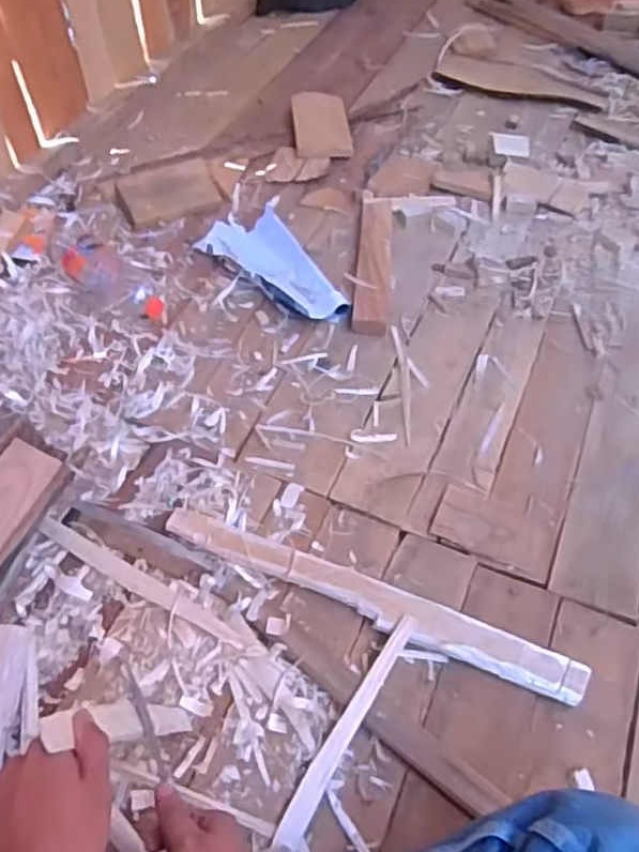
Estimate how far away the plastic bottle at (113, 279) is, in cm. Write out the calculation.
Endpoints: (71, 245), (160, 323)
Physical size ≈ 16.6 cm
Size in pixels = √((160 − 71)² + (323 − 245)²) = 118 px
Focal length ≈ 740 px
Depth = focal length × physical size / size in pixels = 740 × 16.6 / 118 = 104.1 cm
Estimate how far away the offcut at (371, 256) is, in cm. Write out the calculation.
Endpoints: (378, 197), (369, 335)
Physical size ≈ 20.5 cm
Size in pixels = √((378 − 369)² + (335 − 197)²) = 138 px
Depth = focal length × physical size / size in pixels = 740 × 20.5 / 138 = 109.9 cm
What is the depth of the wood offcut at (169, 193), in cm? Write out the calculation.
Endpoints: (119, 205), (215, 180)
Physical size ≈ 16.0 cm
Size in pixels = √((215 − 119)² + (205 − 180)²) = 99 px
Depth = focal length × physical size / size in pixels = 740 × 16.0 / 99 = 119.6 cm
